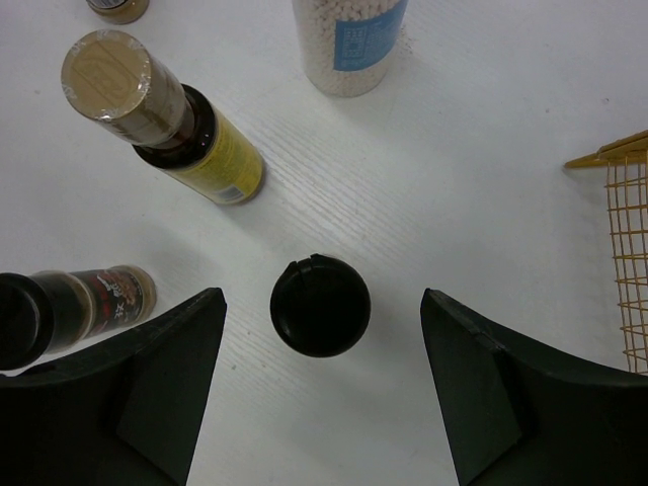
(1) How far is the slim bottle at (115, 83) beyond where the jaws currently end, along the gripper axis (inches)? Leave out the unit.
Solution: 1.1
(2) Is the round black cap at (320, 303) at a distance of less than 0.91 in from the tips of the gripper fingers? Write 1 for yes and 0 for no.
Solution: 1
(3) How much do the fingers need to go left or right to get in line with the slim bottle at (115, 83) (inches)?
Solution: left by 2.4
